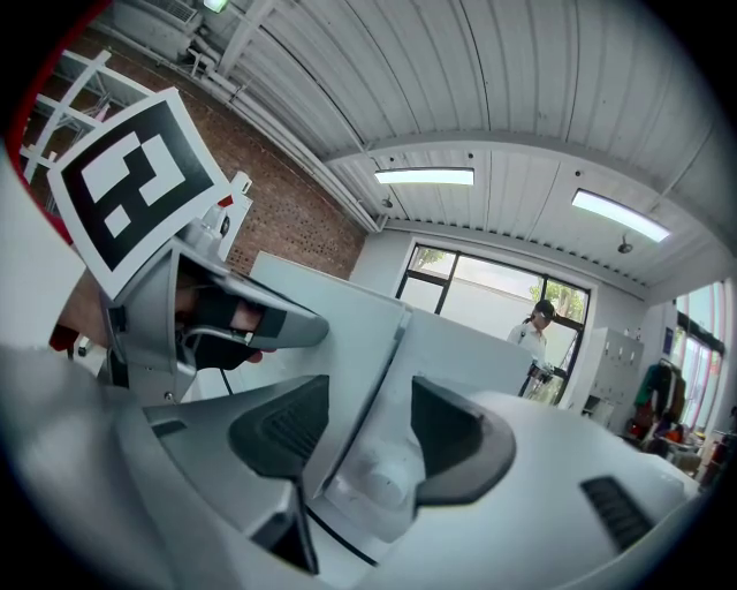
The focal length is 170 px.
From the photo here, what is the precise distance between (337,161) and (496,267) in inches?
121.40

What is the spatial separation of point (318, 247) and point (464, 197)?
8.084ft

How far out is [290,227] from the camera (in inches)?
95.93

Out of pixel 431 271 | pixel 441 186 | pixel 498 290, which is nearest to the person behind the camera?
pixel 441 186

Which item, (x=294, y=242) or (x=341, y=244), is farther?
(x=341, y=244)

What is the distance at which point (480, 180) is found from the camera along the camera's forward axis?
66.54 inches

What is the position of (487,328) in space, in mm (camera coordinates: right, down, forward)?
(1993, 641, 2489)

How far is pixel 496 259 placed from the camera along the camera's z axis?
265.8 centimetres

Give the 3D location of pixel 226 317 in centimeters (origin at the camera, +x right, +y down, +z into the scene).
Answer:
(-7.4, 1.5, 7.7)

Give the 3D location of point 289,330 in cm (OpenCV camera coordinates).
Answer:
(-5.3, 2.7, 11.2)

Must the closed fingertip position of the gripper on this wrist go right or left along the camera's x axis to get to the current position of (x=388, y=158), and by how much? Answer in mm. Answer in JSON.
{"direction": "right", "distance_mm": 301}

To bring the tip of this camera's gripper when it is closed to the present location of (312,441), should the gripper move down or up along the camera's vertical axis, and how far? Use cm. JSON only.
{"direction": "down", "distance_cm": 2.9}

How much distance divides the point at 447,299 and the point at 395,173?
2.235 meters

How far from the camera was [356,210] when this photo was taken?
116.90 inches

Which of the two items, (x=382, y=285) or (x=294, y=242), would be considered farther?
(x=382, y=285)

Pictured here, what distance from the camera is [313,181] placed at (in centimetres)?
245.6

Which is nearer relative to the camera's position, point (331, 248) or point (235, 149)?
point (235, 149)

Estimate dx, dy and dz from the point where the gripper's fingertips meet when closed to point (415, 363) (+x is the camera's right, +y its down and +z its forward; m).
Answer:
(0.045, 0.004, 0.020)

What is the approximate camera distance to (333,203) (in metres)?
2.888

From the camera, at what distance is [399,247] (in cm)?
345.7

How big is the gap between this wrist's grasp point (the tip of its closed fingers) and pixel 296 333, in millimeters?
50

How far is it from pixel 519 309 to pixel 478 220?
160.4 cm

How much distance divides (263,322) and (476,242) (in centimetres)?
340.1

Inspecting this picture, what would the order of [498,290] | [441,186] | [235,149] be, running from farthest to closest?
[498,290] > [441,186] > [235,149]

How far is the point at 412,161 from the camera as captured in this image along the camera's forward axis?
74.72 inches

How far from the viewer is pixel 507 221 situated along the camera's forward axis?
6.845ft

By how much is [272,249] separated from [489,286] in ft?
11.670
